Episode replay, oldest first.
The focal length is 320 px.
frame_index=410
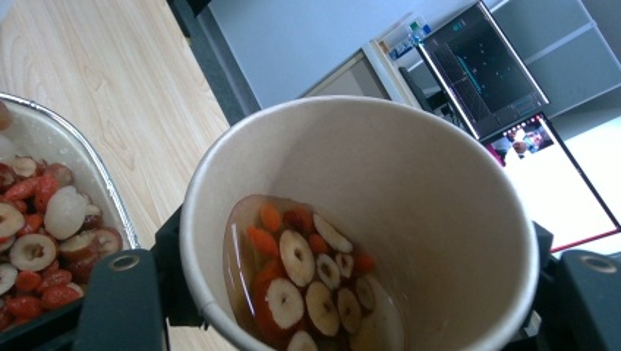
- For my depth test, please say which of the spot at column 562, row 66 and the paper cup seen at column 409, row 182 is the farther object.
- The spot at column 562, row 66.
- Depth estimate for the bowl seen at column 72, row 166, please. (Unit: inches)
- 6.7in.
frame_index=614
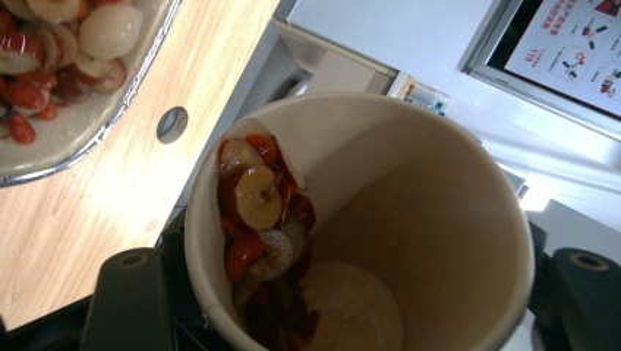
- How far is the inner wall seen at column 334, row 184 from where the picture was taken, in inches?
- 5.1in.
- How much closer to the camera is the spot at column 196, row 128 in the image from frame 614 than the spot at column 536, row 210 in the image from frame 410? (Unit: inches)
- 40.8in.
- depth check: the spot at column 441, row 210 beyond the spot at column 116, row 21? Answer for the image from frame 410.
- No.
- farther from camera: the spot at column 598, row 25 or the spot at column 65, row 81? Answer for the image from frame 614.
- The spot at column 598, row 25.
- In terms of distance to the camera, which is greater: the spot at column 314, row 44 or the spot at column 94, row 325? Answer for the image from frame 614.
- The spot at column 314, row 44.
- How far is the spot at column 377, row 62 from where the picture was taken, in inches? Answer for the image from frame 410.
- 54.2in.
